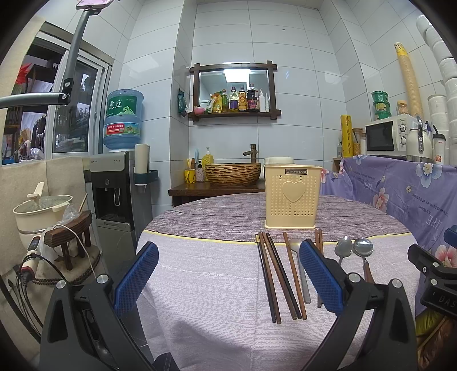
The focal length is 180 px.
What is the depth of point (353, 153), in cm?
113.7
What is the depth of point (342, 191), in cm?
92.7
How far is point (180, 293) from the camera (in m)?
0.203
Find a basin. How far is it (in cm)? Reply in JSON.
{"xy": [219, 174], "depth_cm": 106.8}
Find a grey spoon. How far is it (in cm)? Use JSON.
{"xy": [362, 247], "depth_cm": 24.8}
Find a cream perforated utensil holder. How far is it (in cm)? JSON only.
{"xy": [292, 187], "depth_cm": 39.1}
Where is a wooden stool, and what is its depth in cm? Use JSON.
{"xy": [80, 223], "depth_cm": 37.8}
